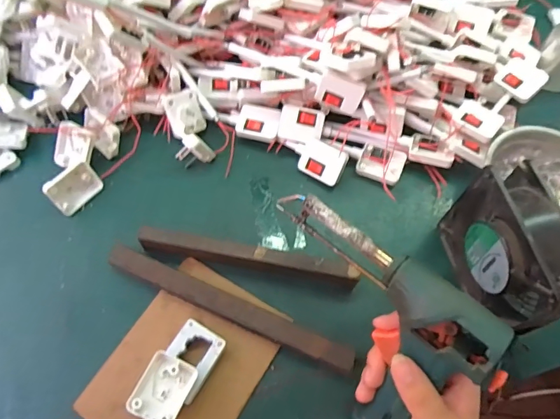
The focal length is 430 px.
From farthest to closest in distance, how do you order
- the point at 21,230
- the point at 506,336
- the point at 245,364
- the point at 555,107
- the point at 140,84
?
the point at 555,107
the point at 140,84
the point at 21,230
the point at 245,364
the point at 506,336

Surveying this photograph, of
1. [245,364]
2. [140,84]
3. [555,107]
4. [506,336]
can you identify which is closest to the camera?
[506,336]

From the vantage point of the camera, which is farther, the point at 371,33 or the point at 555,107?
the point at 555,107

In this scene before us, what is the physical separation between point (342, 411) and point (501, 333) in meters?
0.153

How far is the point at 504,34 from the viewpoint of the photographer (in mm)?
553

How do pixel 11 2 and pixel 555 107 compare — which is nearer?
pixel 11 2

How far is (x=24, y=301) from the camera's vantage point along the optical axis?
0.390 meters

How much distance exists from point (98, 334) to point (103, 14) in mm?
291

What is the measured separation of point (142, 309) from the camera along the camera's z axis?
1.292 feet

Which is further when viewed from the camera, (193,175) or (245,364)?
(193,175)

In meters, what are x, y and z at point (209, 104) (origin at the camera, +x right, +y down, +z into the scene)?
(-0.079, -0.119, 0.479)

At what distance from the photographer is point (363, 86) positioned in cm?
43.4

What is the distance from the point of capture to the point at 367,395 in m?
0.339

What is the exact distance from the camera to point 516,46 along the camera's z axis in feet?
1.793

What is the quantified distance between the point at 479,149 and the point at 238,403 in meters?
0.351

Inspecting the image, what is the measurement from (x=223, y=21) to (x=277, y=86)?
139 mm

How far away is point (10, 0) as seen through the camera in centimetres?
44.5

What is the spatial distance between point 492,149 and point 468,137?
1.07 inches

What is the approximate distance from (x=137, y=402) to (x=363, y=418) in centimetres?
17.6

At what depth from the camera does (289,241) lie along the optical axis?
43.4cm

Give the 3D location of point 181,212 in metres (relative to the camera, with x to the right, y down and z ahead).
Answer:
(-0.103, 0.003, 0.449)

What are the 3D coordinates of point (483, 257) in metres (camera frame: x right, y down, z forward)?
(0.176, 0.041, 0.378)

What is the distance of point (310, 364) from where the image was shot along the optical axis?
381mm
